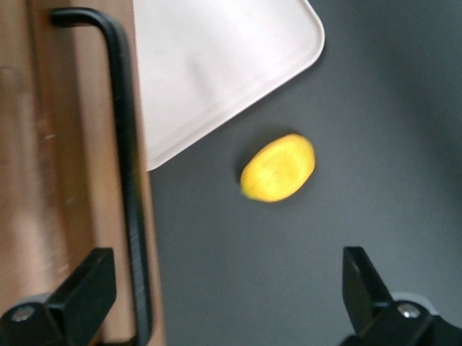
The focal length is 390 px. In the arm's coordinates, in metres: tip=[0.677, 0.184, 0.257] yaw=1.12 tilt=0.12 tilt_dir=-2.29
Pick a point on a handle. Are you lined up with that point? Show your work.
Handle: at (68, 17)
Spot straight below the gripper: (269, 150)
Gap right in the image ≈ -0.079 m
Gap up in the image ≈ 0.101 m
Image right, in the arm's axes = (cos(yaw), sin(yaw)) = (cos(1.12), sin(1.12)) = (0.436, 0.900)
Image up, in the arm's axes = (-sin(yaw), cos(yaw)) = (-0.900, 0.436)
Move = gap right × image right + gap up × image up = -0.079 × (0.436, 0.900) + 0.101 × (-0.900, 0.436) = (-0.125, -0.027) m
Target = tip + move = (0.677, 0.184) + (-0.125, -0.027) = (0.552, 0.157) m
Length of the move = √((-0.125)² + (-0.027)²) = 0.128 m
Lined up (within 0.02 m)? 0.128 ≥ 0.02, so no
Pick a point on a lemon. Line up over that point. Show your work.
Lemon: at (283, 165)
Spot straight below the gripper: (269, 150)
Gap right in the image ≈ 0.014 m
Gap up in the image ≈ -0.014 m
Image right, in the arm's axes = (cos(yaw), sin(yaw)) = (cos(1.12), sin(1.12)) = (0.436, 0.900)
Image up, in the arm's axes = (-sin(yaw), cos(yaw)) = (-0.900, 0.436)
Move = gap right × image right + gap up × image up = 0.014 × (0.436, 0.900) + (-0.014) × (-0.900, 0.436) = (0.019, 0.006) m
Target = tip + move = (0.677, 0.184) + (0.019, 0.006) = (0.696, 0.190) m
Length of the move = √(0.019² + 0.006²) = 0.01992 m
Lined up to begin with (within 0.02 m)? 0.01992 < 0.02, so yes
